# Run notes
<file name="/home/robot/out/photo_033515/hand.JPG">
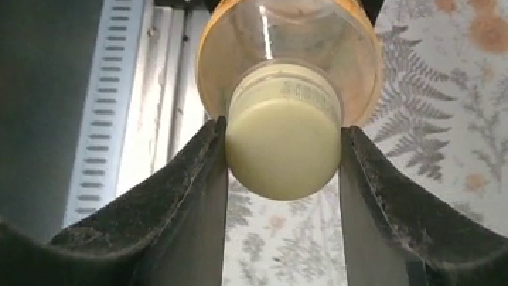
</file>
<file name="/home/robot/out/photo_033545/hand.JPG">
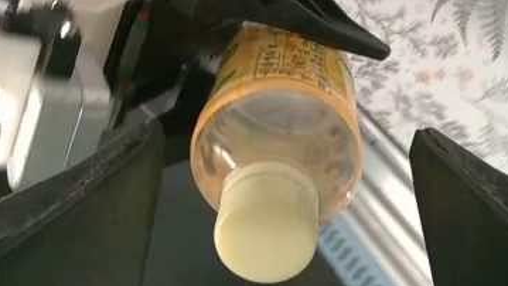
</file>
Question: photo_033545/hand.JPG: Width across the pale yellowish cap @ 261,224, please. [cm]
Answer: 2.9 centimetres

